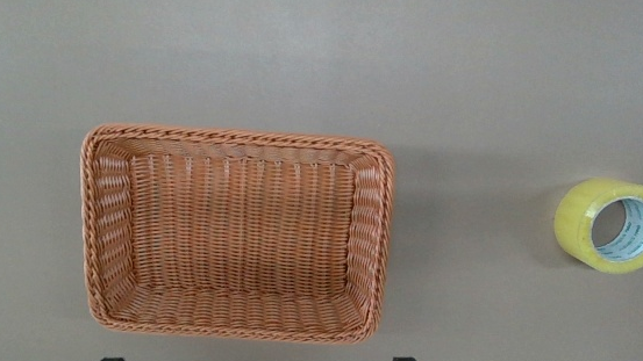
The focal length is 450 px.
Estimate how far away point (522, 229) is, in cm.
57.2
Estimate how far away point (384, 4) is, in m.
0.514
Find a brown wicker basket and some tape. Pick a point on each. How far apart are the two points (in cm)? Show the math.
Brown wicker basket: pixel (234, 233), depth ≈ 56.9 cm
Tape: pixel (631, 250), depth ≈ 54.1 cm
Gap in the image plane ≈ 48.4 cm
Depth gap = 56.9 - 54.1 = 2.8 cm
Total distance = √(gap in the image plane² + depth gap²) = √(48.4² + 2.8²) = 48.5 cm
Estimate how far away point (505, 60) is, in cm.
52.8
